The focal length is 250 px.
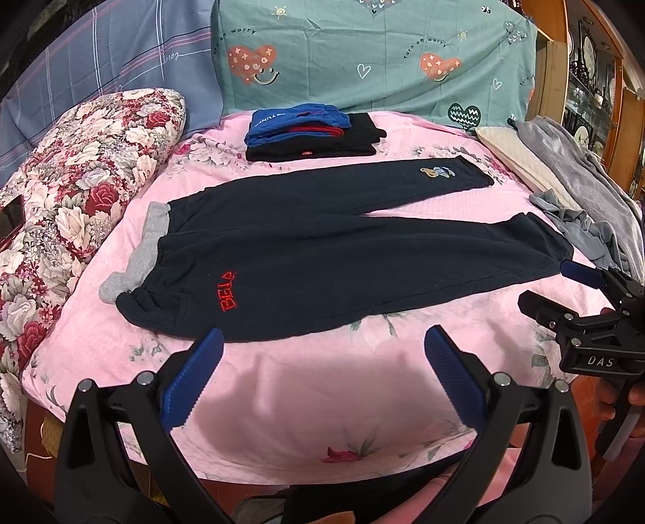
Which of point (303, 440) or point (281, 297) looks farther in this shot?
point (281, 297)

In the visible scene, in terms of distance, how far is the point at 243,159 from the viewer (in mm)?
484

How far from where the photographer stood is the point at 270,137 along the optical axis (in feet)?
1.60

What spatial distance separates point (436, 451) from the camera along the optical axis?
0.12m

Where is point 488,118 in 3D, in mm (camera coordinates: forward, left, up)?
(714, -667, 554)

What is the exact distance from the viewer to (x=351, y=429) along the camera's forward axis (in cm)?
13.5

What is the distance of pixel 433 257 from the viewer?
0.853 ft

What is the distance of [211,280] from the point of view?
236 millimetres

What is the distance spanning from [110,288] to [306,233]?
0.738 ft

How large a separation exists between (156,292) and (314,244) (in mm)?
182

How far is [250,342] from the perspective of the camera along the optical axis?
0.19m

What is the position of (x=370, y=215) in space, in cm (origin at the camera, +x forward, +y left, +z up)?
(34.8, -6.9, 5.9)

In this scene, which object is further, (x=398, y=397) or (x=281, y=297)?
(x=281, y=297)

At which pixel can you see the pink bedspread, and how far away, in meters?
[323, 387], 0.160 meters

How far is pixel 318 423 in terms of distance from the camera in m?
0.14

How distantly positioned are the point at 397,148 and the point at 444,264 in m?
0.42

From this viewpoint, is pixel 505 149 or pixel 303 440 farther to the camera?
pixel 505 149

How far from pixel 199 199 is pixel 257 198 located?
0.314 feet
